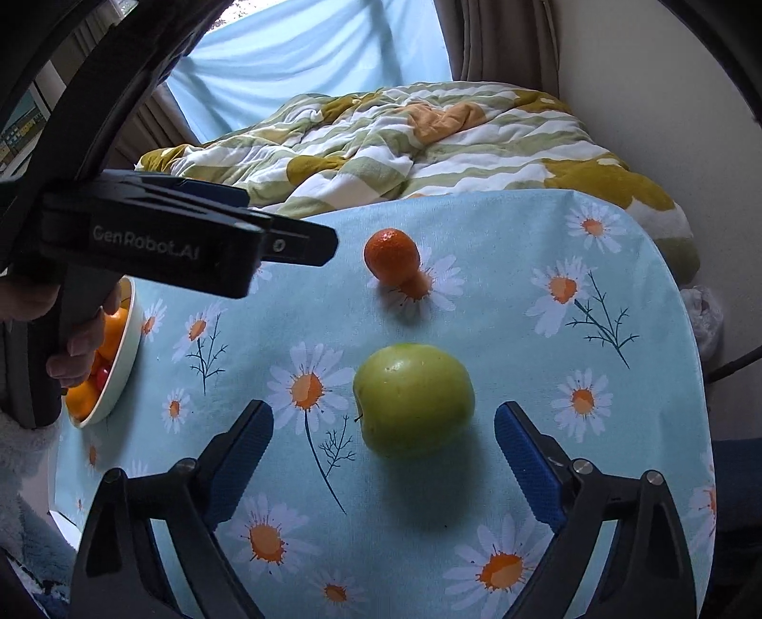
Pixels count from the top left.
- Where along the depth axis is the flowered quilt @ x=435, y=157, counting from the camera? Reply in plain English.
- Along the camera's viewing axis, the flowered quilt @ x=435, y=157 is 57.3 centimeters out.
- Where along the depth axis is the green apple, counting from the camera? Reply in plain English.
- Along the camera's viewing axis, the green apple is 10.8 centimeters out.
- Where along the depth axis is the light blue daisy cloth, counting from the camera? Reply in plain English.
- Along the camera's viewing axis, the light blue daisy cloth is 15.9 centimeters out.
